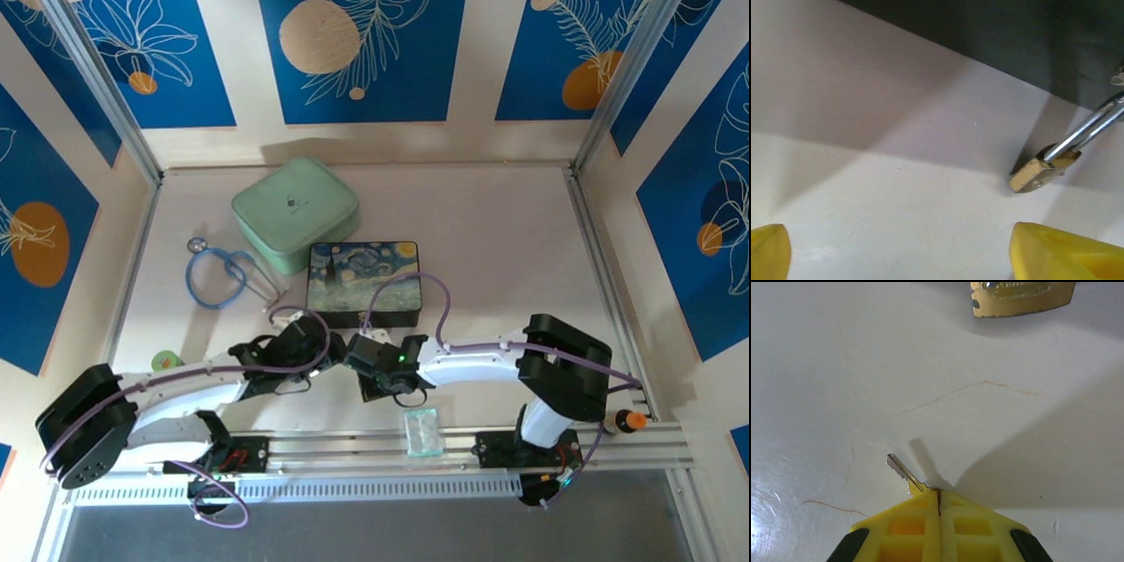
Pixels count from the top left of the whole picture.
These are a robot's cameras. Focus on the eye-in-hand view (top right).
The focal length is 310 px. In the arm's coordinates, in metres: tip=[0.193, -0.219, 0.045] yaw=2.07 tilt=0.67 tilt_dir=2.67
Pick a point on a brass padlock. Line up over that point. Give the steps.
Brass padlock: at (1037, 175)
Where the gripper would land: (856, 209)
Offset right in the image ≈ 0.084 m
Offset up in the image ≈ 0.006 m
Image right, in the arm's axes = (cos(yaw), sin(yaw)) = (cos(2.07), sin(2.07)) = (-0.479, 0.878)
Image up, in the arm's axes = (-sin(yaw), cos(yaw)) = (-0.878, -0.479)
Move = offset right × image right + offset up × image up = 0.084 × (-0.479, 0.878) + 0.006 × (-0.878, -0.479) = (-0.046, 0.071) m
Target = tip + move = (0.193, -0.219) + (-0.046, 0.071) = (0.147, -0.148) m
Distance to move = √((-0.046)² + 0.071²) = 0.085 m
Lined up before the move (within 0.02 m)? 0.085 ≥ 0.02, so no
